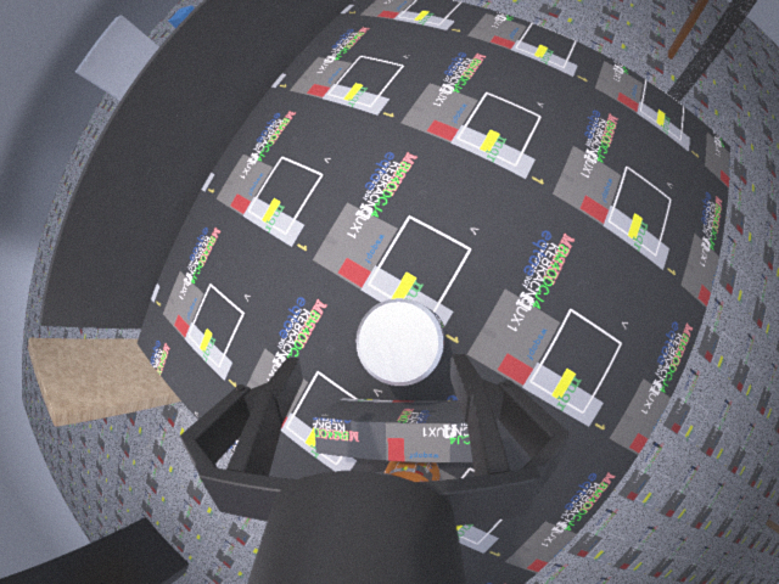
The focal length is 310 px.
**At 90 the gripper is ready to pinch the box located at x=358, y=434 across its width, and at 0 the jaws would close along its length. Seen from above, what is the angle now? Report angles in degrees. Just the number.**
0

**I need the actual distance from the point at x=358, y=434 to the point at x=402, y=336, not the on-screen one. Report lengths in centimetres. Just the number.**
10.9

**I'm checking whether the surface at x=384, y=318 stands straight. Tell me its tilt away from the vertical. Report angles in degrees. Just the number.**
90

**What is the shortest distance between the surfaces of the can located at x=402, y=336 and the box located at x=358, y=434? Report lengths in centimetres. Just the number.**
4.0

